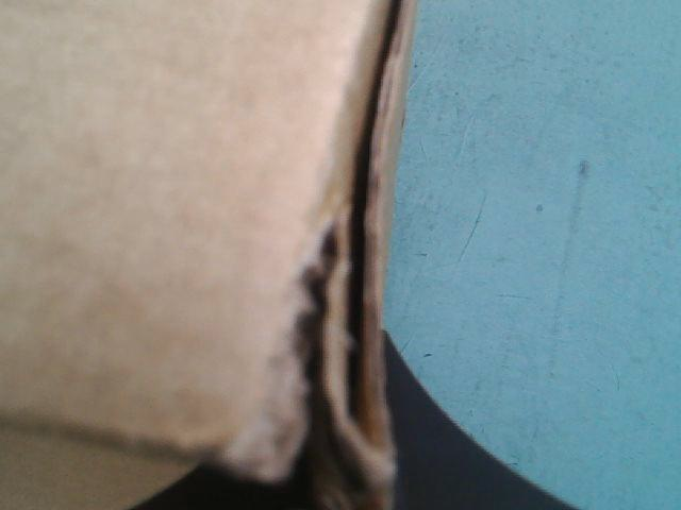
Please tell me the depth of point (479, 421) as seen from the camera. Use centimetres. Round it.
Estimated at 28 cm.
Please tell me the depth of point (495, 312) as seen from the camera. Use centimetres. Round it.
Estimated at 29 cm.
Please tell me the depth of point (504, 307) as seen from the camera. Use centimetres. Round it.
Estimated at 29 cm.
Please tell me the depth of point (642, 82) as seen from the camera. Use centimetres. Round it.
Estimated at 33 cm.
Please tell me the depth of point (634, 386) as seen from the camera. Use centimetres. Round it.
Estimated at 29 cm.
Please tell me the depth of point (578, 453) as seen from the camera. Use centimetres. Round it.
Estimated at 28 cm.
